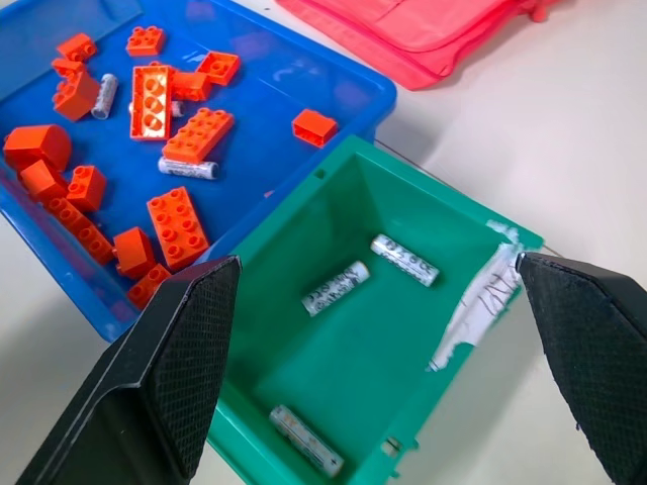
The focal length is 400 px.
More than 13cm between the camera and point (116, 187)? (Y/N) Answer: Y
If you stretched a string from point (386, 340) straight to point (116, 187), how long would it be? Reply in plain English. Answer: roughly 23.4cm
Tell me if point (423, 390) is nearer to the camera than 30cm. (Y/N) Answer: Y
